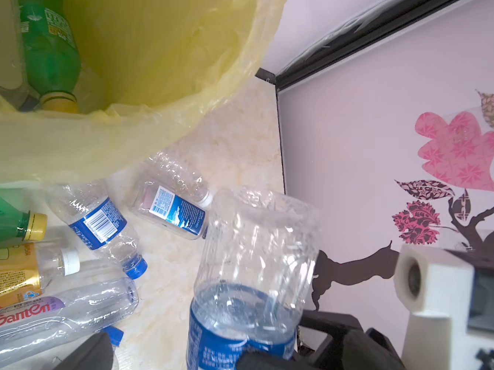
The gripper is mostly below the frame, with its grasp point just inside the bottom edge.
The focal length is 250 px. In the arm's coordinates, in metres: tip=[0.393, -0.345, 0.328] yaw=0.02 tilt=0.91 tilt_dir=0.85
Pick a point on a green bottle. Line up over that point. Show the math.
Green bottle: pixel (51, 56)
Where the gripper would land: (67, 278)
Gap right in the picture ~ -0.050 m
Gap up in the picture ~ 0.204 m
Picture right, in the arm's axes = (cos(yaw), sin(yaw)) = (cos(0.02), sin(0.02)) = (1.000, 0.020)
Picture up, in the arm's axes = (-sin(yaw), cos(yaw)) = (-0.020, 1.000)
Move = gap right * picture right + gap up * picture up = -0.050 * (1.000, 0.020) + 0.204 * (-0.020, 1.000) = (-0.054, 0.203) m
Target = tip + move = (0.393, -0.345) + (-0.054, 0.203) = (0.339, -0.142) m
Distance to move = sqrt((-0.054)**2 + 0.203**2) = 0.210 m
Lined up before the move (within 0.02 m)? 0.210 >= 0.02, so no
